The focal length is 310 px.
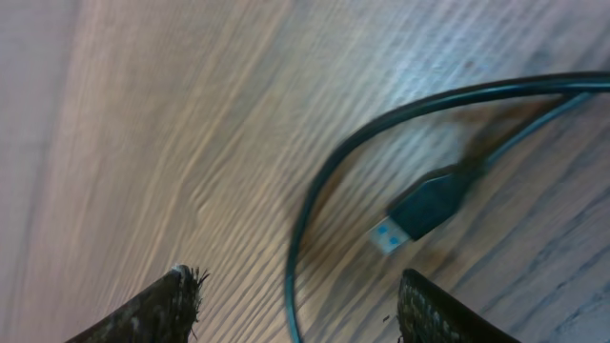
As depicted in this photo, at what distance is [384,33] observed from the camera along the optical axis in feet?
0.396

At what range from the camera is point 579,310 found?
100mm

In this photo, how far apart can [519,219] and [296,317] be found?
10.9cm

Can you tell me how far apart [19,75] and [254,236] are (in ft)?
0.720

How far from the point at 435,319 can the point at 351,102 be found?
8.7 centimetres

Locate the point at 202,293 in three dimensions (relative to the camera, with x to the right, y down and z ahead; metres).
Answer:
(-0.061, 0.076, 0.189)

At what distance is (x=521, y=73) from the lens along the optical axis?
3.97 inches

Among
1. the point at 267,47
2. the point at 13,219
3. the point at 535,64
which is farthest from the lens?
the point at 13,219

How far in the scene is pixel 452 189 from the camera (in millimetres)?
109

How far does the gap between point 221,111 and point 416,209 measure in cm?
11.0

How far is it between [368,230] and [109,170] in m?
0.195

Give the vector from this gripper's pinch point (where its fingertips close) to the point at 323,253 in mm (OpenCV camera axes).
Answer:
(10, 5, 50)

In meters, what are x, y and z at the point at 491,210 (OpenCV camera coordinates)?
(0.067, 0.014, 0.109)

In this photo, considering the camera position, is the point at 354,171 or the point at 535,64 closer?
the point at 535,64

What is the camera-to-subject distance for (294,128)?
0.145 metres

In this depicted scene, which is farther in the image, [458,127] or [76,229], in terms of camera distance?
[76,229]

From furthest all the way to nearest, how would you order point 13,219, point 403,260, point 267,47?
point 13,219 > point 267,47 > point 403,260

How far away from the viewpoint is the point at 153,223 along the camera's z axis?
20.5 cm

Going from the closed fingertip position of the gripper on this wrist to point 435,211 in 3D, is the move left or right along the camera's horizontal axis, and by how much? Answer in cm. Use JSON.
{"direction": "right", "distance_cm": 4.8}

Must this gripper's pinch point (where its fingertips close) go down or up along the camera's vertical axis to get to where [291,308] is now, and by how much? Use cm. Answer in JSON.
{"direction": "down", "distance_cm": 3.6}

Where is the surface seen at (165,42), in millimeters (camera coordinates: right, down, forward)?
(-81, -75, 182)

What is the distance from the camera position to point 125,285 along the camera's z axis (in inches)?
9.11

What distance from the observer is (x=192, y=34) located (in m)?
0.170

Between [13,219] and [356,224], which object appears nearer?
[356,224]

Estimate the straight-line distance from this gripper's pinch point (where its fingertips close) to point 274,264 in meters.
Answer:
0.067

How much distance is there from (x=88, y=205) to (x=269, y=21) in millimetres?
210

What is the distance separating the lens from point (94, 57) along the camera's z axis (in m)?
0.219
